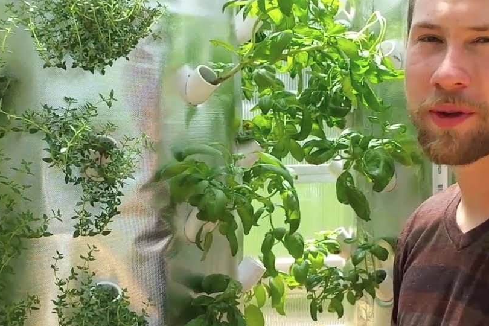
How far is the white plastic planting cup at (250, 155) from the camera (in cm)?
137.2
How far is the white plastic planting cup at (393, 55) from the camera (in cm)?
139.6
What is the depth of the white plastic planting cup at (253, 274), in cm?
138.1
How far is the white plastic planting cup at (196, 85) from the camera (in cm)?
118.2
